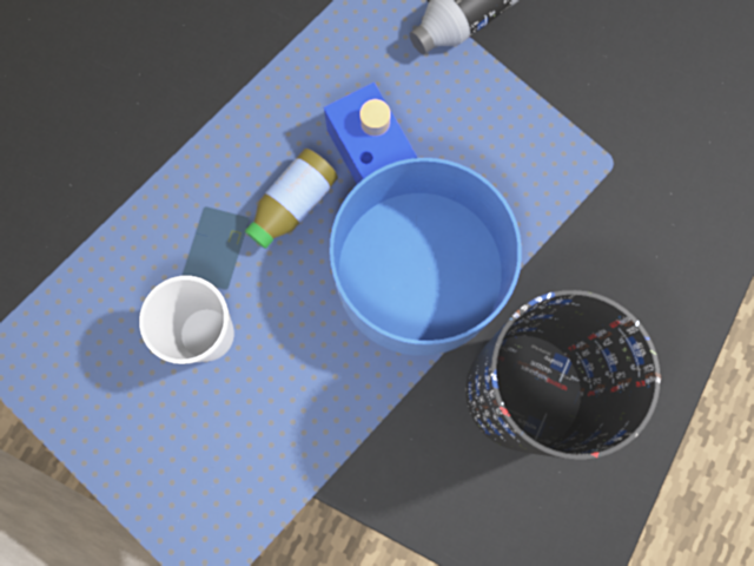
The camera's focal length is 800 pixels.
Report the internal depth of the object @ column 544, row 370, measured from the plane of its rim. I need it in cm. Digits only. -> 22.4
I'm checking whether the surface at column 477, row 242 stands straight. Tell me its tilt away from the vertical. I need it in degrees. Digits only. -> 90
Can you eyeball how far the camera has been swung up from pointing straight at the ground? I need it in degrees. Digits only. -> 11
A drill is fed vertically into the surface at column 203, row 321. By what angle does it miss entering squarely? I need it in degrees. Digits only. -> 0
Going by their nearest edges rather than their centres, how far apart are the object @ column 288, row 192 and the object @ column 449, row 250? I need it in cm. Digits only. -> 4.1
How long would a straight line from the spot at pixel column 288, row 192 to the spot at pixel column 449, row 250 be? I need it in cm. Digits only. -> 18.9
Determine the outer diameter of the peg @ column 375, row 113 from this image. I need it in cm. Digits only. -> 3.1
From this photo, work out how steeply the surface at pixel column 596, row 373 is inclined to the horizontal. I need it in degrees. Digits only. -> 89
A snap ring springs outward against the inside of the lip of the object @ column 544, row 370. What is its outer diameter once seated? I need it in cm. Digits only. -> 12.8
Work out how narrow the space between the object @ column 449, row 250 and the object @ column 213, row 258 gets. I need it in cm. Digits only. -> 10.7
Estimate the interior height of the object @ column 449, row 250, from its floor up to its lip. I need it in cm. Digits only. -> 10.3
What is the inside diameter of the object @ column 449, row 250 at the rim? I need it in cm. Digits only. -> 18.2
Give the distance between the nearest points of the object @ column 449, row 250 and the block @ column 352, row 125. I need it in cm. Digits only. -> 0.6
